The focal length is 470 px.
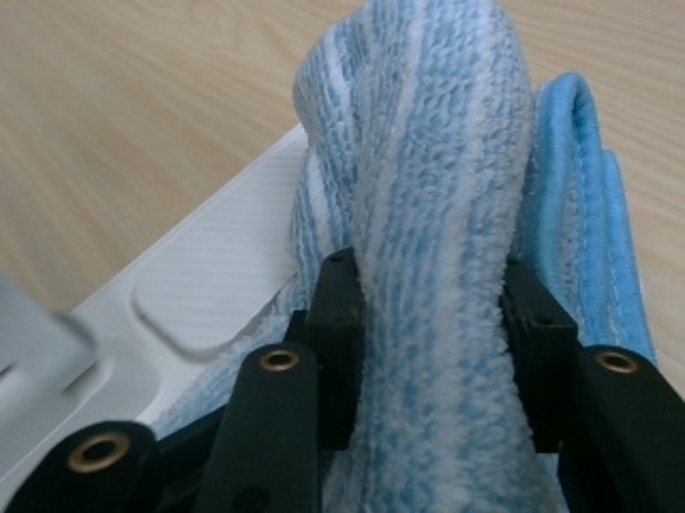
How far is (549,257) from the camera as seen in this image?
0.096 metres

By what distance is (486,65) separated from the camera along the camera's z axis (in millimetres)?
84

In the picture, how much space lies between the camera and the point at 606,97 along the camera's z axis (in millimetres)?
184

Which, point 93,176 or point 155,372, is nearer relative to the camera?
point 155,372

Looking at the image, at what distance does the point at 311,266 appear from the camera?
0.340ft

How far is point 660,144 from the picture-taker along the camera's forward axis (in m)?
0.165

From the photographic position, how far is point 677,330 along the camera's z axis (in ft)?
0.406

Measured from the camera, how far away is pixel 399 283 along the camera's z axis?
0.246ft

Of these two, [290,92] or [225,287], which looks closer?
[225,287]

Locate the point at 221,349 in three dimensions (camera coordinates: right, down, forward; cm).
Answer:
(-3.3, 2.6, 13.3)

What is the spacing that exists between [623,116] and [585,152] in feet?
0.257

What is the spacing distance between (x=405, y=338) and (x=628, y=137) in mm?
152

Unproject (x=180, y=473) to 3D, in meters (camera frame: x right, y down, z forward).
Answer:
(-0.021, 0.029, 0.063)

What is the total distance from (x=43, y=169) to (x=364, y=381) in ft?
0.595

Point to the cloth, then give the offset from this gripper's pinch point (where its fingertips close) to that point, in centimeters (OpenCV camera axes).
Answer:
(429, 161), offset (-0.2, -2.3, -3.2)

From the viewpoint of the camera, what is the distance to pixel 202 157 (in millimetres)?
190

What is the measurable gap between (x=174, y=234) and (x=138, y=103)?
89 millimetres
